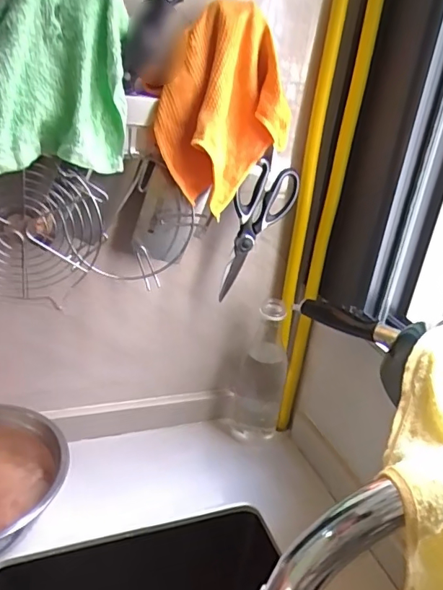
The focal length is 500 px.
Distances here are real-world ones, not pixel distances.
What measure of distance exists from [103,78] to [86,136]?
6.2cm

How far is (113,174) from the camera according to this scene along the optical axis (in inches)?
22.48

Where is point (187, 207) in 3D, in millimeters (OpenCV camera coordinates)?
(-45, -116, 665)

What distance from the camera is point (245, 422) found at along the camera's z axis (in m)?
0.848

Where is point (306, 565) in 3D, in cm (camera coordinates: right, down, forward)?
(4.9, 15.5, 28.5)

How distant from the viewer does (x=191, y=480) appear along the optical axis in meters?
0.747

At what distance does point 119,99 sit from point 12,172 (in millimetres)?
131

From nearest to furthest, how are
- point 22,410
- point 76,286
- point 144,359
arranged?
point 76,286 < point 22,410 < point 144,359

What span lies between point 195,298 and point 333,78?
361 mm

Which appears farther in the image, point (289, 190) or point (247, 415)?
point (247, 415)

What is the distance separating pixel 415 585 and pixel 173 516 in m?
0.440

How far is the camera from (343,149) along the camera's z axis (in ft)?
2.262

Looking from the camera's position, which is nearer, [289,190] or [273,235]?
[289,190]

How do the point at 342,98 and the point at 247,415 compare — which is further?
the point at 247,415

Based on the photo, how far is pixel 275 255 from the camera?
2.583 feet

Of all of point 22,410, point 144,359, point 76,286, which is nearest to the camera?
point 76,286

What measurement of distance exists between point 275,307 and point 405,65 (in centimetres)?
35.5

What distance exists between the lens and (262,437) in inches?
32.77

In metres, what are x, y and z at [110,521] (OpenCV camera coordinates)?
(-0.146, 0.296, 0.653)

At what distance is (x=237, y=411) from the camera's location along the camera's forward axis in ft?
2.839

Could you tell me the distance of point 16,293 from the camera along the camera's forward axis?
61.0cm

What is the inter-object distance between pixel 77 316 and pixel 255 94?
36.0cm

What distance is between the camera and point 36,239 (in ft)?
1.918
